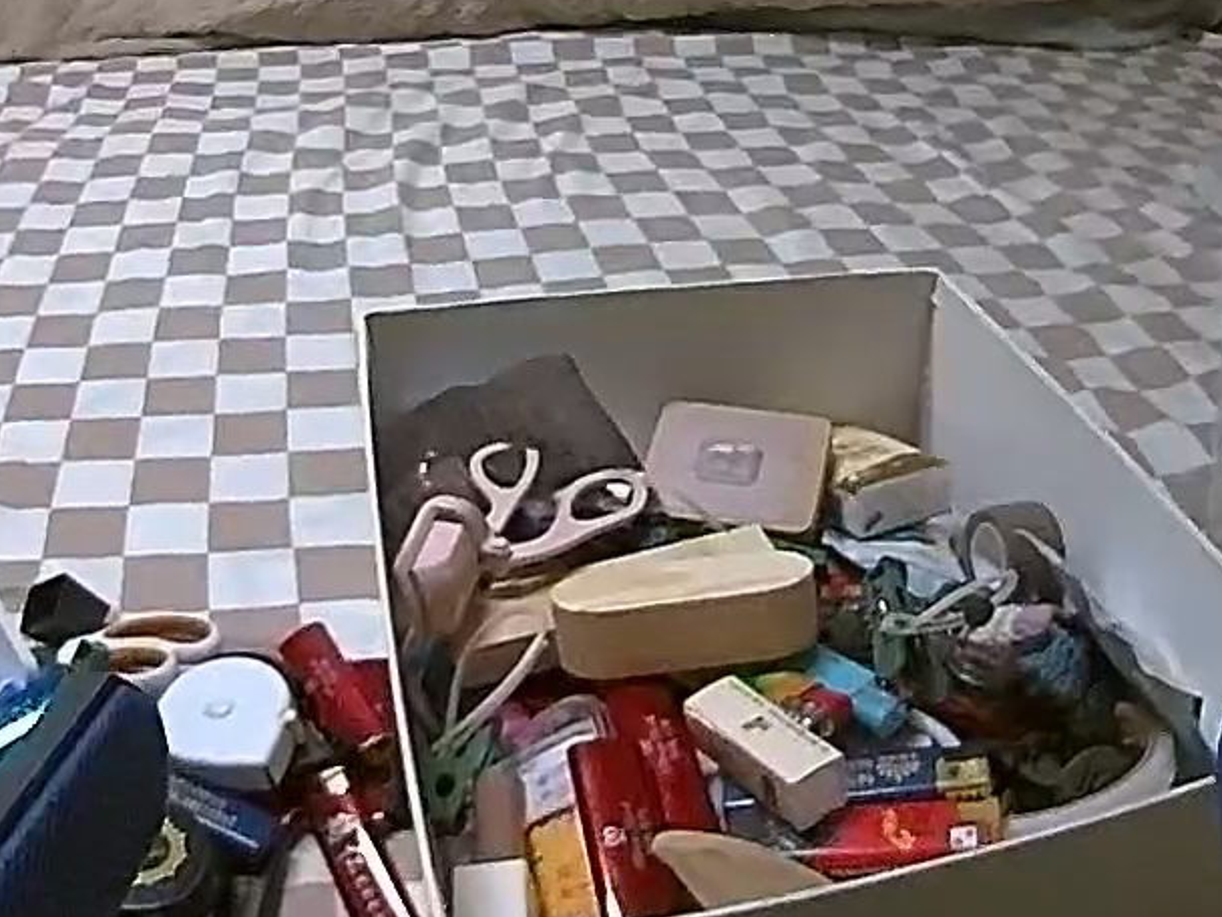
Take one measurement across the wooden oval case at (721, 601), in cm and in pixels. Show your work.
True span ≈ 8.5 cm
Opposite edges: (551, 630), (814, 586)
Apparent span = √((814 - 551)² + (630 - 586)²) = 267 px
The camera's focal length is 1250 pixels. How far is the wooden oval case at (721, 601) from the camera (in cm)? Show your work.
Distance = focal length · true span / apparent span = 1250 · 8.5 / 267 = 39.8 cm
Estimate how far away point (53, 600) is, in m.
0.436
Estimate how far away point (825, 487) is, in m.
0.506
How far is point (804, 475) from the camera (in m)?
0.505
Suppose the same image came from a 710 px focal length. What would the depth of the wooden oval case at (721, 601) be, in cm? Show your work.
Distance = focal length · true span / apparent span = 710 · 8.5 / 267 = 22.6 cm
